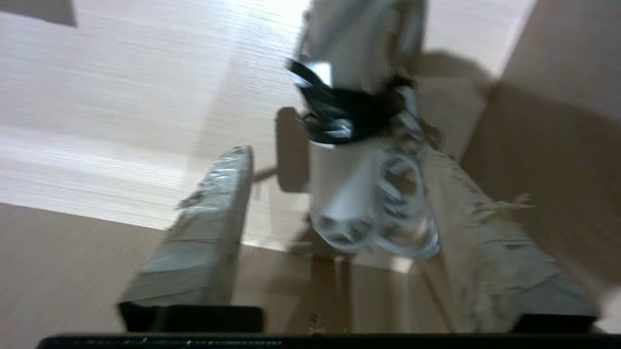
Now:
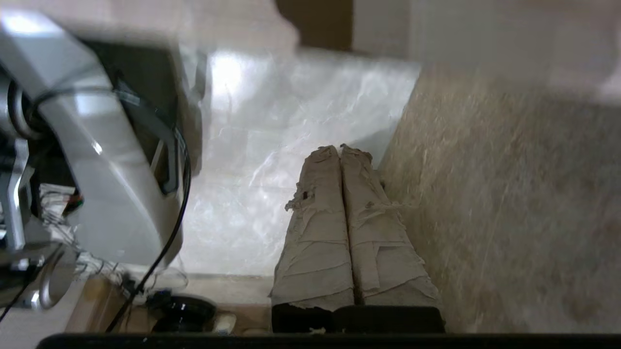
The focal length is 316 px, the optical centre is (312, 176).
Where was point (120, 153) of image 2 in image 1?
out of view
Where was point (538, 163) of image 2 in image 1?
out of view
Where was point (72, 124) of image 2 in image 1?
out of view
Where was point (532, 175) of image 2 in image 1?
out of view
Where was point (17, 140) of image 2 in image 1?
out of view
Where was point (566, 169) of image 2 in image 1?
out of view
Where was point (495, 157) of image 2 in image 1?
out of view
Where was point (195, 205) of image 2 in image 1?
out of view
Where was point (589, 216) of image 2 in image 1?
out of view
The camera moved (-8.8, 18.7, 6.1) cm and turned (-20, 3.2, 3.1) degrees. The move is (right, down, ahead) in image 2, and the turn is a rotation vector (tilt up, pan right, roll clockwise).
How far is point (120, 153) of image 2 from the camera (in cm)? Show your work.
Match in image 1: out of view, so can't triangulate
Estimated depth ≈ 41.7 cm
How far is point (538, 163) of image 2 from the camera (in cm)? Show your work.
Match in image 1: out of view, so can't triangulate
Estimated depth ≈ 33.0 cm
